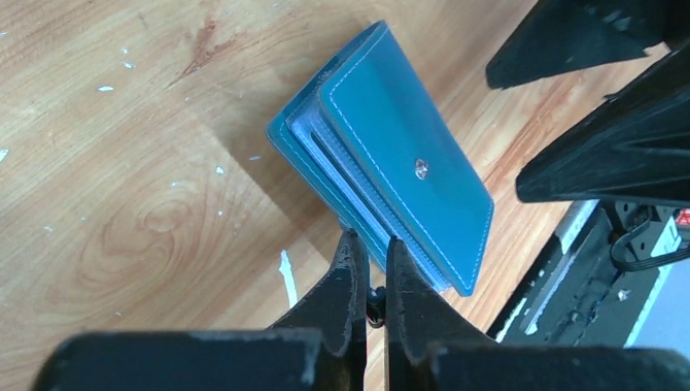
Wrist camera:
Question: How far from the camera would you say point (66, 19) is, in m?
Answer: 0.148m

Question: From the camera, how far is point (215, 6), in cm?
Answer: 16.9cm

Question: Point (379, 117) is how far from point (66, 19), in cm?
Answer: 10.5cm

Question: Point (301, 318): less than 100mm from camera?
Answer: yes

